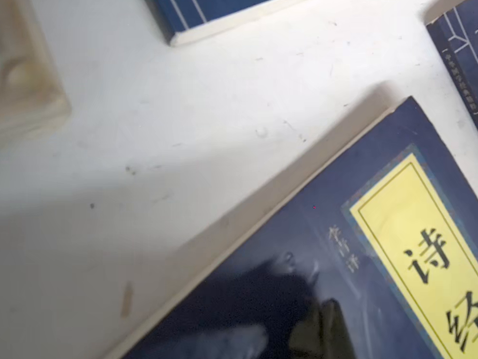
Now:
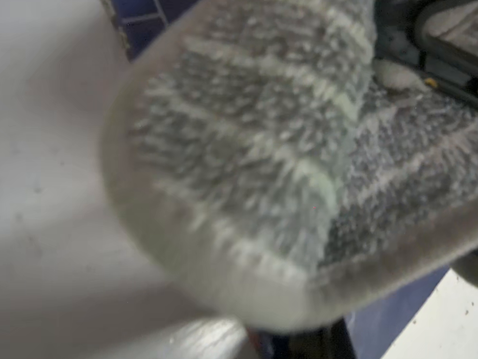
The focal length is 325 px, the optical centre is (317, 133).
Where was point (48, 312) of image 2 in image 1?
out of view
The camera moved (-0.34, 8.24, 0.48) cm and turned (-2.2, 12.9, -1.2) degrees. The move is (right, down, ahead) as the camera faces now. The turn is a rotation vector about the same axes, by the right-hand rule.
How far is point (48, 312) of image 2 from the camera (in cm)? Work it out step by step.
Match in image 1: out of view, so can't triangulate
Depth by eye ≈ 7.0 cm
